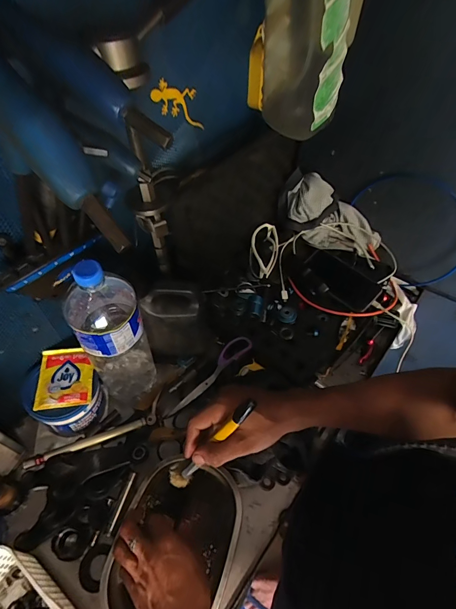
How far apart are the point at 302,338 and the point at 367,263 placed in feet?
0.761

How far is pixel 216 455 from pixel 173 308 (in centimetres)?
22.8

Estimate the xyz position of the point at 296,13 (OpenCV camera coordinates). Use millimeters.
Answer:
(50, -212, 245)

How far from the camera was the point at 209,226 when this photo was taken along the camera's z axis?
2.011 feet

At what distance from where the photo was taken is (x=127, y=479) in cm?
51.3

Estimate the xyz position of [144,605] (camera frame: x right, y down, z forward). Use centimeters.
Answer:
(-9.4, 33.9, 38.0)

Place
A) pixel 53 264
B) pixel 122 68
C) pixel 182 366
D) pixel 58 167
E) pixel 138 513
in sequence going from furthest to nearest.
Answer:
pixel 182 366 > pixel 138 513 > pixel 53 264 > pixel 122 68 > pixel 58 167

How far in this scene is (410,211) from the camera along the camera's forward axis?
686mm

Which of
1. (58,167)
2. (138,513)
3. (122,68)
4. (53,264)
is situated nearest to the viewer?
(58,167)

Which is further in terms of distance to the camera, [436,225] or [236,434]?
[436,225]

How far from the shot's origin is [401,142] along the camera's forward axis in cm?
61.9

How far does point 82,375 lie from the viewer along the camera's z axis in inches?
20.42

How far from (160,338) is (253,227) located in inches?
12.21

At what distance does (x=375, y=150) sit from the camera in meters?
0.645

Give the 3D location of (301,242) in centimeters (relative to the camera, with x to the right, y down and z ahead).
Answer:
(16.4, -13.9, 75.0)

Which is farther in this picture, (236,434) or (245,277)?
(245,277)

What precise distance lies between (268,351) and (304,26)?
458 millimetres

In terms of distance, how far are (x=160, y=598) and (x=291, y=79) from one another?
545 mm

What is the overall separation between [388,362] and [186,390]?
1.724ft

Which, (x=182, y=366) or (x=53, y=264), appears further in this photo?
(x=182, y=366)

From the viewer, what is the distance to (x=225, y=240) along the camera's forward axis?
66.9 centimetres

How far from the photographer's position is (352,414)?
408 mm

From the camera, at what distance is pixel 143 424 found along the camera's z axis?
1.808ft
